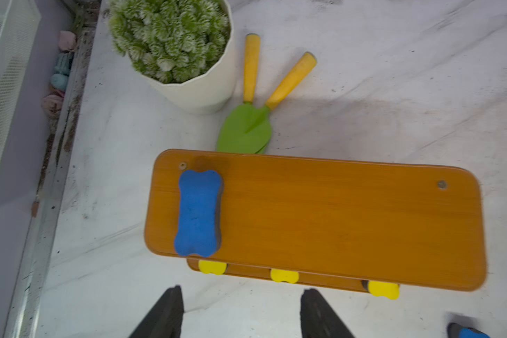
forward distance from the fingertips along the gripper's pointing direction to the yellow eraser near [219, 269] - 16.7cm
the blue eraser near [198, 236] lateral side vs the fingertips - left
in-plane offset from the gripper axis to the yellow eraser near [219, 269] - left 3.5cm; down 17.3cm
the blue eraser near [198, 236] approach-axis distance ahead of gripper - 9.2cm
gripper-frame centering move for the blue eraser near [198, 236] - left 3.9cm; down 5.0cm
